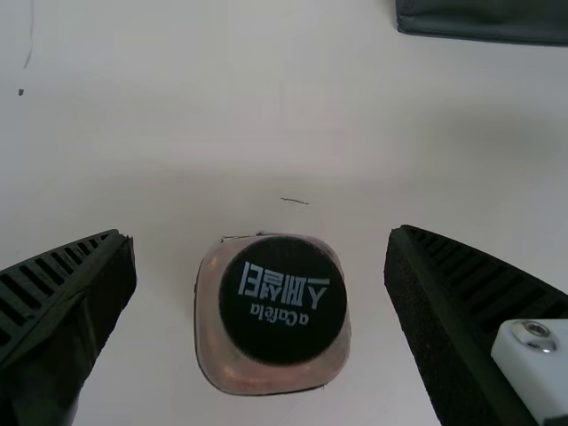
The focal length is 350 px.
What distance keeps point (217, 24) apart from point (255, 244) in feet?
1.030

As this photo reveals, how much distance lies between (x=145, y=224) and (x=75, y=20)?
8.64 inches

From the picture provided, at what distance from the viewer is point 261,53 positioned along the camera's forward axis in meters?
0.339

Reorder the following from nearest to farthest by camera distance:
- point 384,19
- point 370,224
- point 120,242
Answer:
point 120,242 → point 370,224 → point 384,19

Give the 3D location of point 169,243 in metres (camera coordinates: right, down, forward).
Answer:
(-0.090, 0.028, 0.269)

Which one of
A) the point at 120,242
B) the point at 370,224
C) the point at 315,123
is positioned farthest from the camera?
the point at 315,123

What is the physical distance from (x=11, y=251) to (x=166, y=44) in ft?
0.732

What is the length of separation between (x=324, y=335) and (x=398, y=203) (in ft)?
0.744

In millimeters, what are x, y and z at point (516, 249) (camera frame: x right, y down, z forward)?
(203, 37, 300)

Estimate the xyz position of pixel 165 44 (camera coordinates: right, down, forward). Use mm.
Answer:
(-114, -157, 331)

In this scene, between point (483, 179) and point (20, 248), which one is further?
point (483, 179)

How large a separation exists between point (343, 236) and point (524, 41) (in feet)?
1.049

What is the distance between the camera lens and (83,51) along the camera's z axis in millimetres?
318

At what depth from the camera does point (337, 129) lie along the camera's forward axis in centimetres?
32.1

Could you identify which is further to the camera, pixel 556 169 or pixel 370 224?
pixel 556 169

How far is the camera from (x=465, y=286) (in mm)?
84

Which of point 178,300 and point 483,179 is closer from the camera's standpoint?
point 178,300

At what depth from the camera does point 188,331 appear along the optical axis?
0.821ft

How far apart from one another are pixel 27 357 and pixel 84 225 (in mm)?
228

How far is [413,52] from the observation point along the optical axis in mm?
362

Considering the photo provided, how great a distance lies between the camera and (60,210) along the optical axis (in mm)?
268

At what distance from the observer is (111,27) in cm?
33.0

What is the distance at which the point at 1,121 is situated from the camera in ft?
0.942
